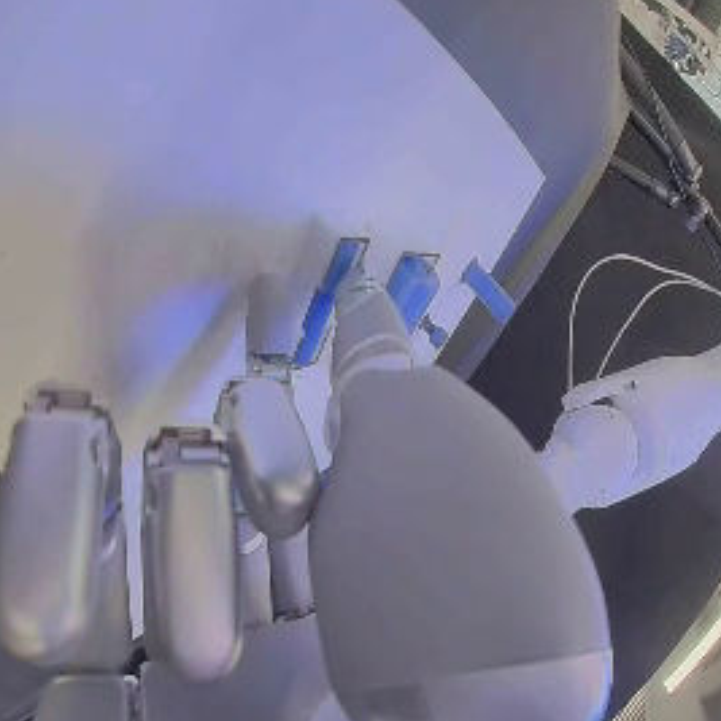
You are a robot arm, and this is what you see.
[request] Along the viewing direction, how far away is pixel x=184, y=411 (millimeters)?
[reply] 136
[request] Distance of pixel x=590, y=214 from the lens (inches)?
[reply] 25.4
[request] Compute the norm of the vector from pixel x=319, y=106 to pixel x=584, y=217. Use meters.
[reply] 0.741
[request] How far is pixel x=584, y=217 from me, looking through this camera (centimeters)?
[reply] 65.1
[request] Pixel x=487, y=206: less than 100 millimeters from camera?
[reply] no
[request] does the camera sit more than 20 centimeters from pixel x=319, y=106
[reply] no
